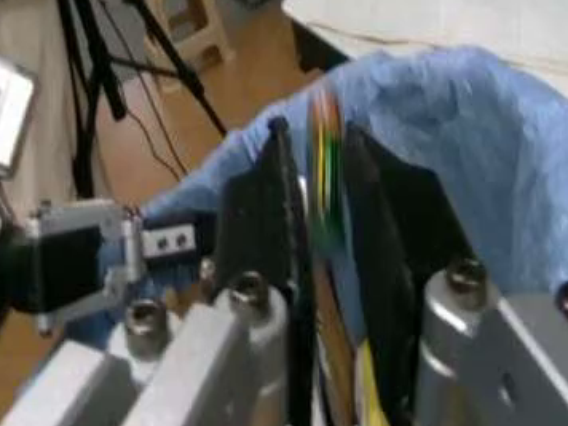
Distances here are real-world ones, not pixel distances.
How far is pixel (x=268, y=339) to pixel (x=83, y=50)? 126.2 cm
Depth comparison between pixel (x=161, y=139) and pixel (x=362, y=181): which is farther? pixel (x=161, y=139)
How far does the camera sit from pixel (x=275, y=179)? 11.5 cm
